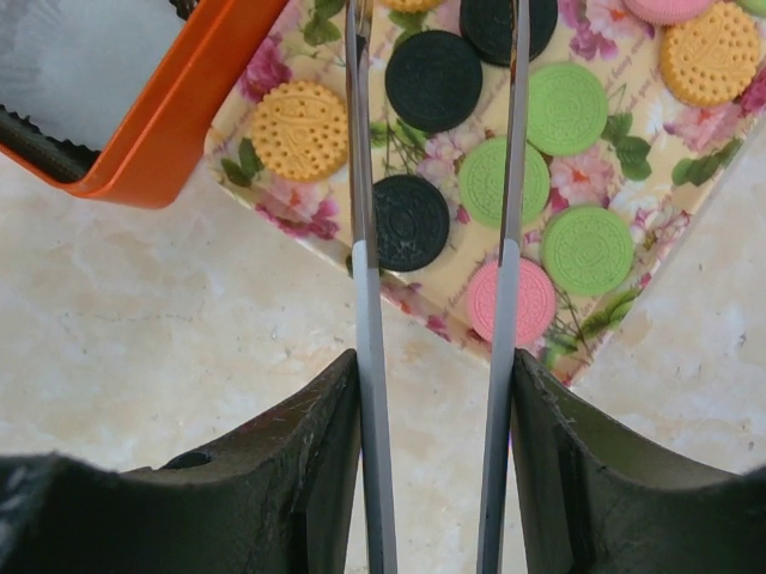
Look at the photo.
Swiping the pink cookie seen at 535,304 away from the gripper: right or left, from the camera's view? Answer: right
Trading the positions of the orange cookie seen at 711,44 and the black cookie seen at 432,71, which of them, the black cookie seen at 432,71 or the orange cookie seen at 711,44, moves to the right? Answer: the black cookie
Sweeping the gripper from the image's right edge toward its left edge, which object does it meet first, the black cookie seen at 432,71 or the orange cookie seen at 711,44? Answer: the orange cookie
When adding a border on one side to centre the floral tray seen at 644,173, which side is left without a border, right or left? Answer: left
For the quickest grab of the pink cookie seen at 535,304, should the gripper parked at the right or left edge of the picture be used? Answer: right
